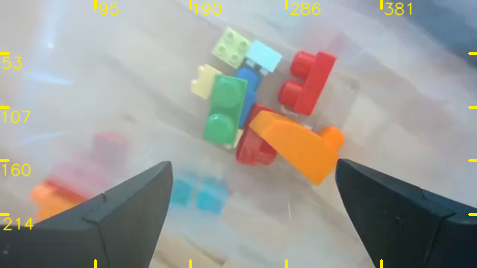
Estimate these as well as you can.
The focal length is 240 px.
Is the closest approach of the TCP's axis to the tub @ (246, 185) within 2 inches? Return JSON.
{"answer": false}
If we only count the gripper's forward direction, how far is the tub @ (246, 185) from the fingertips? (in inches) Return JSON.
{"answer_in": 6.0}
